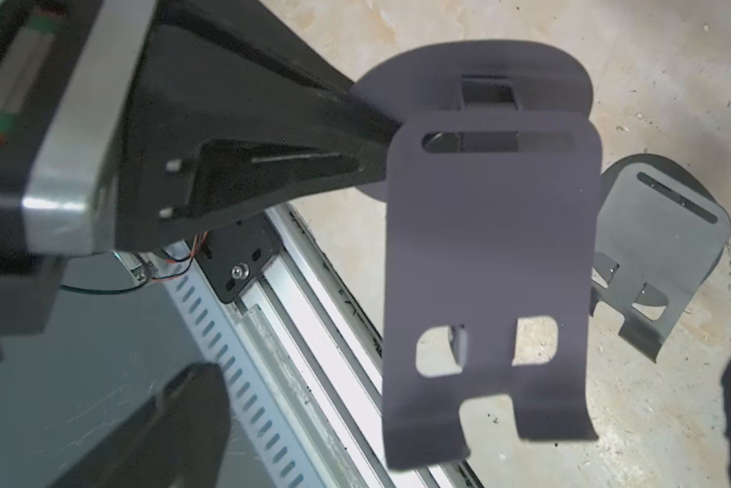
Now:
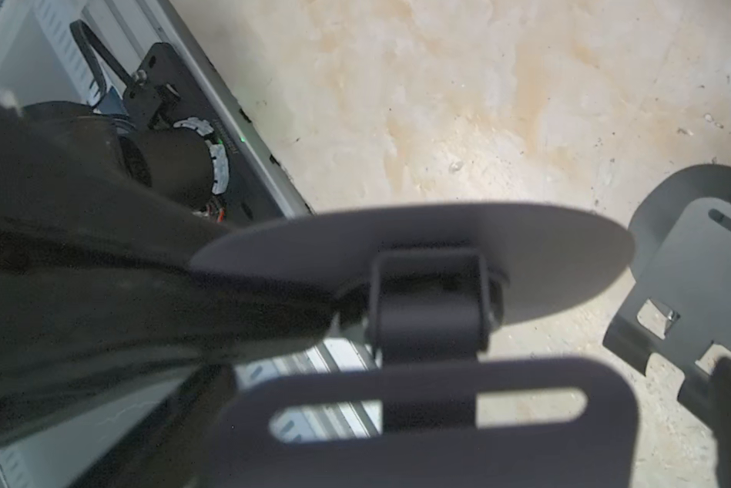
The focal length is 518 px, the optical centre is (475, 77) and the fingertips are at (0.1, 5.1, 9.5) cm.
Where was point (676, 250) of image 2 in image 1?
[614, 211]
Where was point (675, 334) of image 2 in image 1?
[615, 282]
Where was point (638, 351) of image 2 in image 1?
[588, 301]
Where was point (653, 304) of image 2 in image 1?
[599, 260]
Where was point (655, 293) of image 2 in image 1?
[600, 249]
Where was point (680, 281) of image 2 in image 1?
[618, 236]
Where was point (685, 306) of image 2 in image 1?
[622, 257]
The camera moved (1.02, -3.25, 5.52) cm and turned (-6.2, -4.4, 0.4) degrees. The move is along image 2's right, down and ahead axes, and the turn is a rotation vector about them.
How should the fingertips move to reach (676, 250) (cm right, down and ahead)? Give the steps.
In image 1: (614, 211)
Lens distortion: small
With the camera's turn undone = (614, 211) rotated by (6.2, 4.4, -0.4) degrees = (655, 154)
Parallax in y = 154 - 250 = -96 px
Pixels from centre = 154 - 77 = 77 px
Depth = (focal length * move down - pixels from centre * move ahead) / parallax = (518 * (-3.25) - 77 * 5.52) / (-96) = (-1683.5 - 425.04) / (-96) = -2108.54 / (-96) = 22.0 cm
Right of the camera ~ 8.5 cm
Down from the camera ~ 6.8 cm
From the fingertips = (right, down, depth) - fingertips = (8.5, 6.8, 22.0) - (0.1, 5.1, 9.5) = (8.4, 1.7, 12.5) cm
Between the fingers? no
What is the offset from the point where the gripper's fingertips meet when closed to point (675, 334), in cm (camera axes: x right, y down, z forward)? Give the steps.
In image 1: (615, 282)
Lens distortion: small
With the camera's turn undone = (615, 282) rotated by (6.2, 4.4, -0.4) degrees = (654, 222)
Parallax in y = 222 - 334 = -112 px
Pixels from centre = 222 - 77 = 145 px
Depth = (focal length * move down - pixels from centre * move ahead) / parallax = (518 * (-3.25) - 145 * 5.52) / (-112) = (-1683.5 - 800.4) / (-112) = -2483.9 / (-112) = 22.2 cm
Right of the camera ~ 8.5 cm
Down from the camera ~ 10.2 cm
From the fingertips = (right, down, depth) - fingertips = (8.5, 10.2, 22.2) - (0.1, 5.1, 9.5) = (8.4, 5.1, 12.7) cm
Between the fingers? no
